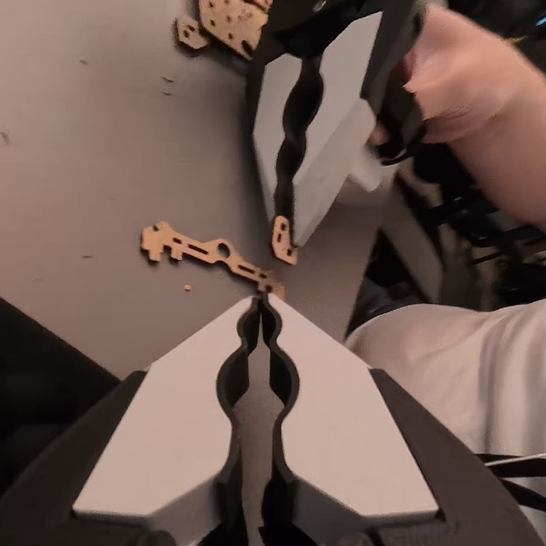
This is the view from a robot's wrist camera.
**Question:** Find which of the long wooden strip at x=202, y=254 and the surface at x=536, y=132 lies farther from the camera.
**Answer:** surface at x=536, y=132

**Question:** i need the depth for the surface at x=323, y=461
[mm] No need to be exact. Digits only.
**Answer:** 68

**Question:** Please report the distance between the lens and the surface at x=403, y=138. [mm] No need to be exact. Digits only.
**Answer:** 204

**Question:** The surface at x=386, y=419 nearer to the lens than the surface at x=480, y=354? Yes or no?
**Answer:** yes

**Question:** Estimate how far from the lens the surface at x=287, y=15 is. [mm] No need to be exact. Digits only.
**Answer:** 218

